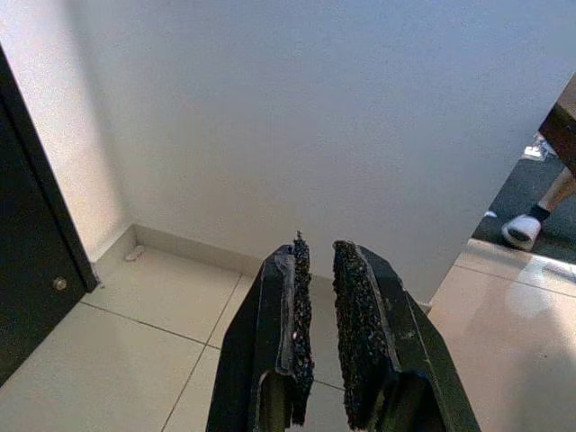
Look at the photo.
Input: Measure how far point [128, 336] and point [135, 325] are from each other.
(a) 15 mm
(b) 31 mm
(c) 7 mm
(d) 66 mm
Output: b
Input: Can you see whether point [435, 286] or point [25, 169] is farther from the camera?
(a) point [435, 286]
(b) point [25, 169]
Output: a
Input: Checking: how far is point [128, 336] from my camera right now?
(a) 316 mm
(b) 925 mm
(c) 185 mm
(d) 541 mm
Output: b
